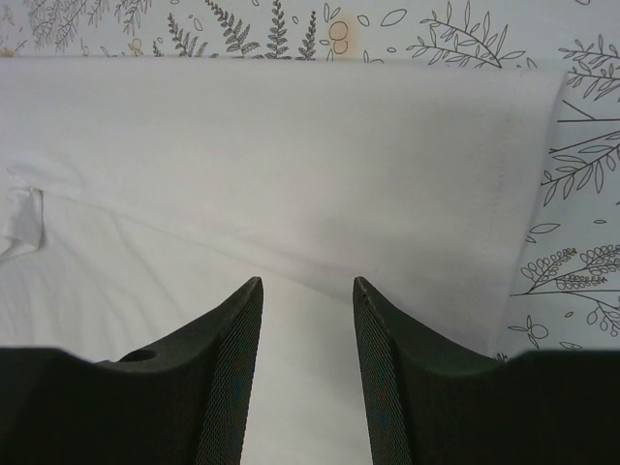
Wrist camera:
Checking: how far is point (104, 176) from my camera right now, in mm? 274 mm
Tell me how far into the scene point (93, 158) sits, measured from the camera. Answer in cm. 27.7 cm
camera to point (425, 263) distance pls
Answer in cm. 16.1 cm
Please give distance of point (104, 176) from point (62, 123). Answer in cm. 6.3 cm
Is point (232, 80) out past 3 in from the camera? Yes
